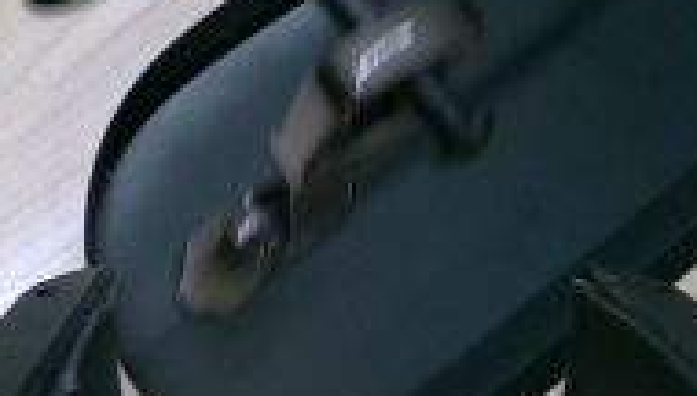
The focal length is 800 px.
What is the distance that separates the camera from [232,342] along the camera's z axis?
9.88 inches

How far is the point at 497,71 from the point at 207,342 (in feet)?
0.450

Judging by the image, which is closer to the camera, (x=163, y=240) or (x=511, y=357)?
(x=163, y=240)

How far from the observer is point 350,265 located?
0.265m

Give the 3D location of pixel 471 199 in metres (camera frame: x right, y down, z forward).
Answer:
(0.041, 0.001, 0.279)

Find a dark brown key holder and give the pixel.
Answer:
(328, 144)

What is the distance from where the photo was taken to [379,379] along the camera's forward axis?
26.1 centimetres

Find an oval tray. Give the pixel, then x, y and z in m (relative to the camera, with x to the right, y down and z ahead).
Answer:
(629, 67), at (0.099, -0.046, 0.301)

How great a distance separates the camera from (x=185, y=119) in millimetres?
259

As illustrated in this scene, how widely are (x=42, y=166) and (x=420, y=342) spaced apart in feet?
0.446

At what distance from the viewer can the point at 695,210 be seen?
0.298 m

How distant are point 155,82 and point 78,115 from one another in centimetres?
2.7

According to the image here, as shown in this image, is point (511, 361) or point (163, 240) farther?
point (511, 361)

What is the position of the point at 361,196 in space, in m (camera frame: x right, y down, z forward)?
(0.004, 0.000, 0.270)

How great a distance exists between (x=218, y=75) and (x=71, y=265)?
0.257ft

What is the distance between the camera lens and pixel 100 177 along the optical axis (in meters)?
0.246

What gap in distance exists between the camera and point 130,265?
0.247 metres

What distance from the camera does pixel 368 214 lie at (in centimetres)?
26.9
